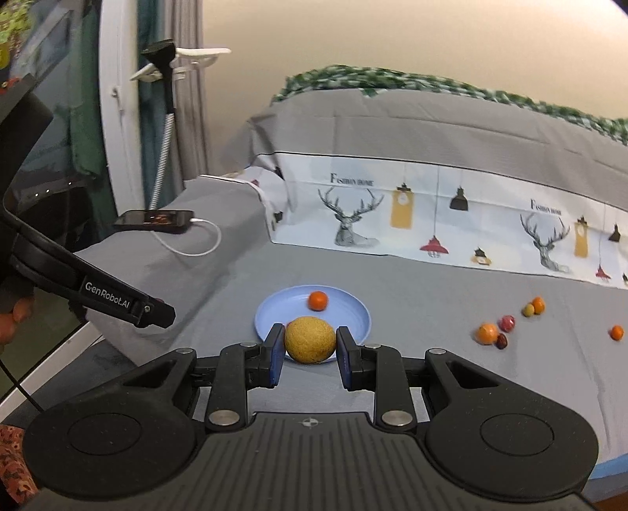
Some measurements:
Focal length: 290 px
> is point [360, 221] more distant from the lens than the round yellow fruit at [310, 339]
Yes.
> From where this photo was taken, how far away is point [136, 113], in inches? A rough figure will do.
36 inches.
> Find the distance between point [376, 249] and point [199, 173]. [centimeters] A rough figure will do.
83 centimeters.
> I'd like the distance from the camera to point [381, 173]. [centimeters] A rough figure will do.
81 centimeters.
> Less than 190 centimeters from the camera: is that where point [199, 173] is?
Yes.
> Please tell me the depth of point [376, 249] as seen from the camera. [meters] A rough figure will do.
0.77 meters.
